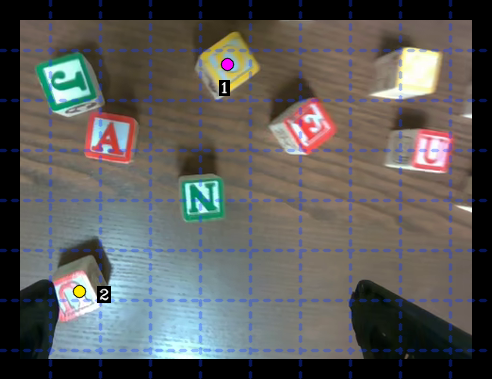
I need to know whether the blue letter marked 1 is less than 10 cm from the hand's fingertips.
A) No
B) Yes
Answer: A
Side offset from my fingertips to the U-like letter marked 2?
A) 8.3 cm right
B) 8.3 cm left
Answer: B
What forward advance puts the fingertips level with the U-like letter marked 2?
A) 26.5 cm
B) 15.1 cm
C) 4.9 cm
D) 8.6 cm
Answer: D
